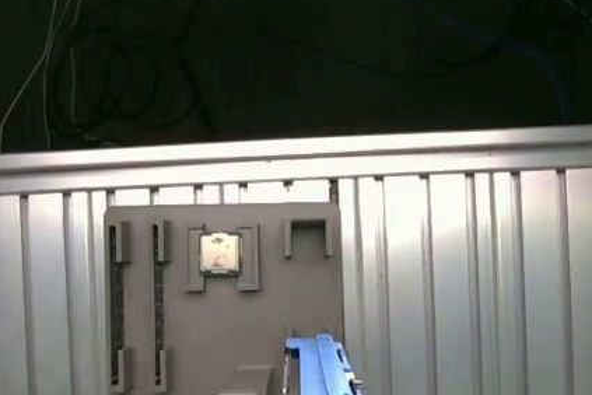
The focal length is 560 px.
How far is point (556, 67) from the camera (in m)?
1.310
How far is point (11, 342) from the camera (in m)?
0.495
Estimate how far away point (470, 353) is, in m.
0.485
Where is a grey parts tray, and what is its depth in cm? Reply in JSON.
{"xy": [213, 285], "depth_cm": 48.0}
